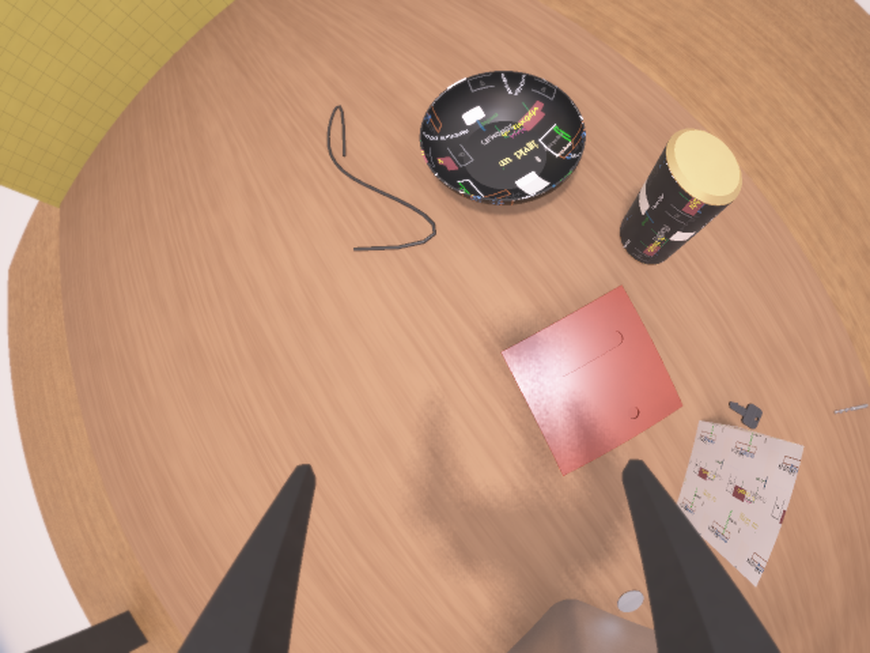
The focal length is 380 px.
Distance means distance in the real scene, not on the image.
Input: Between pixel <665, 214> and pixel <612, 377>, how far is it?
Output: about 13.0 centimetres
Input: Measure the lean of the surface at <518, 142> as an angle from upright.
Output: about 90°
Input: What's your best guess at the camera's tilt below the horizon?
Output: about 75°
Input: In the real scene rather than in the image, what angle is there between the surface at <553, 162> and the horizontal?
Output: about 35°
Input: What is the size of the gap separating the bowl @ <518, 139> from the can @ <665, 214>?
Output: about 5.4 centimetres
